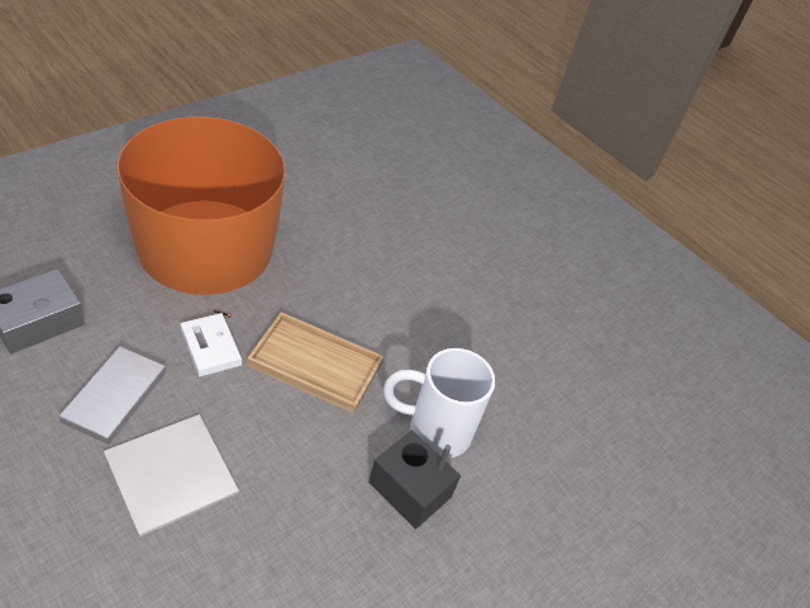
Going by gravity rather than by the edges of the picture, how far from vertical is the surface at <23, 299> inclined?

90 degrees

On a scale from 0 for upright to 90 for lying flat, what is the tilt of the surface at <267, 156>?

2 degrees

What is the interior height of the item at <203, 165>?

4.8 inches

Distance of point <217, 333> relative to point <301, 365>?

3.9 inches

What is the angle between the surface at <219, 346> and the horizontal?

0 degrees

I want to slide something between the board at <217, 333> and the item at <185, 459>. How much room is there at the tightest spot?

2.0 inches

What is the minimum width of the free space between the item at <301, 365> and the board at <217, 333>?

0.2 inches

